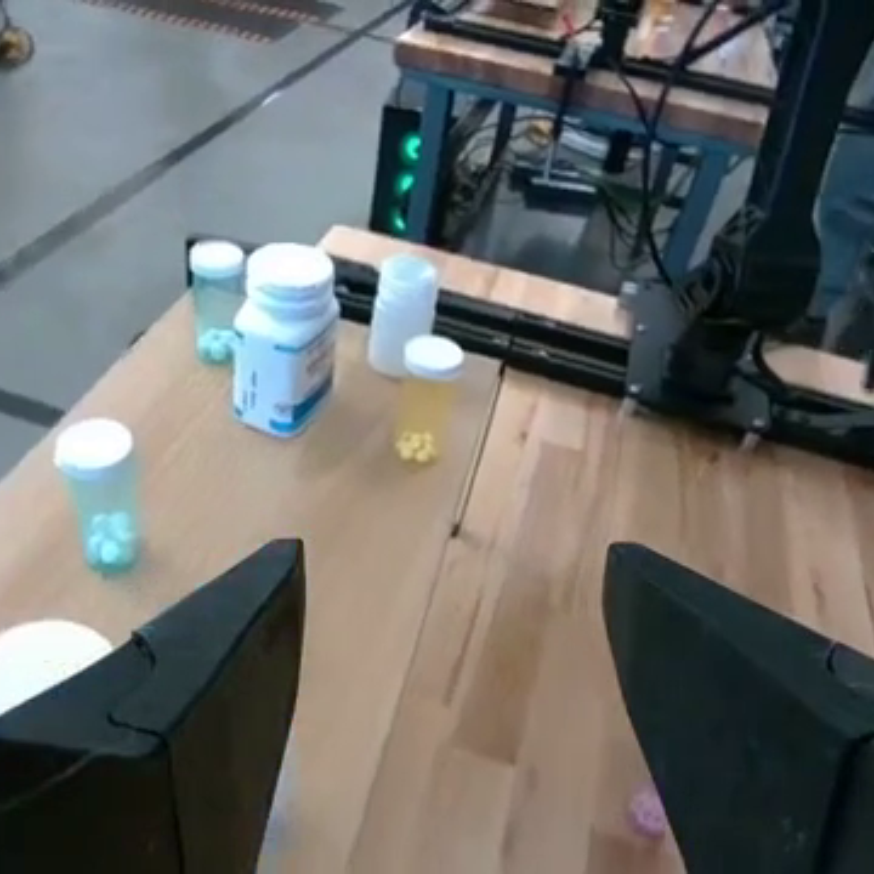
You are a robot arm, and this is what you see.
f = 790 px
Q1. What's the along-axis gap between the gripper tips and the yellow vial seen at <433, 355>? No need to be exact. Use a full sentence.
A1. Counting only the direction the gripper points, the yellow vial seen at <433, 355> is ahead of the jaw tips by 25 centimetres.

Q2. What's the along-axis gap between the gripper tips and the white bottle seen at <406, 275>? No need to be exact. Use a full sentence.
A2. Counting only the direction the gripper points, the white bottle seen at <406, 275> is ahead of the jaw tips by 33 centimetres.

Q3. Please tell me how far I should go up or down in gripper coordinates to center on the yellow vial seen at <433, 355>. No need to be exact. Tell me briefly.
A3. It's 3 centimetres down.

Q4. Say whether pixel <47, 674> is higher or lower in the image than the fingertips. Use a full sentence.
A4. Pixel <47, 674> is lower in the image.

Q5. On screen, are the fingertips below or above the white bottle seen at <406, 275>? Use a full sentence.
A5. In the picture, the fingertips are below the white bottle seen at <406, 275>.

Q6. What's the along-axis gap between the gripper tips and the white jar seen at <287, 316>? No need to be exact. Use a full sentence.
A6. Counting only the direction the gripper points, the white jar seen at <287, 316> is ahead of the jaw tips by 26 centimetres.

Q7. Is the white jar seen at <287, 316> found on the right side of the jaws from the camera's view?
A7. no

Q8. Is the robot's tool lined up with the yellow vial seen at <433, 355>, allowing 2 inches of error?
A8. yes

